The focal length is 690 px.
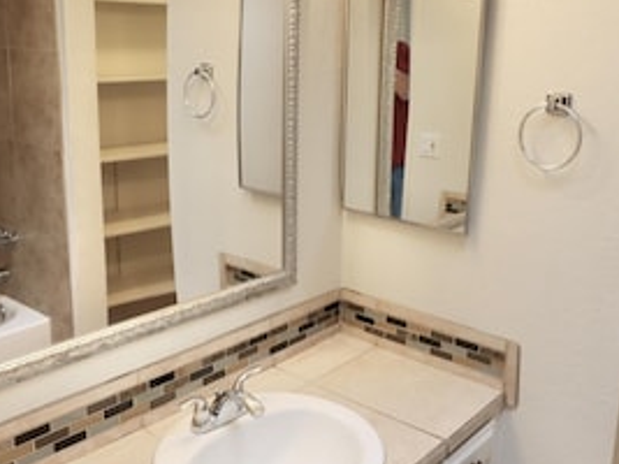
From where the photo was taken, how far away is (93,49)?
145 cm

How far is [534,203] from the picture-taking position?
162 centimetres

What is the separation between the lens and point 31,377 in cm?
138

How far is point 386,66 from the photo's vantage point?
1.81m

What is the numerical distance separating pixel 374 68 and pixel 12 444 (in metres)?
1.21

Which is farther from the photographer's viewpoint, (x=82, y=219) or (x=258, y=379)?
(x=258, y=379)

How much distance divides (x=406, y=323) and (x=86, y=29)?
3.66 ft

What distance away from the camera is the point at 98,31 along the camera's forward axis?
1446 mm

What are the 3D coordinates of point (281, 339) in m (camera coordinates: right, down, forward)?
(-0.07, 0.30, 1.91)

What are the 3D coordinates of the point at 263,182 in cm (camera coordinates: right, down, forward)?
(-12, -13, 183)

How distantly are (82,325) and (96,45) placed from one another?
0.58 metres

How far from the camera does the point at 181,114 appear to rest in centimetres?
164

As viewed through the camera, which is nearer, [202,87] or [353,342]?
[202,87]

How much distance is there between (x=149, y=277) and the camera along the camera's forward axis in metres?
1.60

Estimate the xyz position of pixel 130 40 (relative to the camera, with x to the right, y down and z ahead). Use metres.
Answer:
(-0.37, -0.41, 1.50)

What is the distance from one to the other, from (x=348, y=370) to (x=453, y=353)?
29cm

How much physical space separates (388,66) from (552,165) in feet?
1.68

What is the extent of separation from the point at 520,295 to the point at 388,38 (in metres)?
0.74

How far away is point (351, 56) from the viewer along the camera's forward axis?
1.88 metres

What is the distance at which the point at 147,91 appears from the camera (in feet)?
5.08
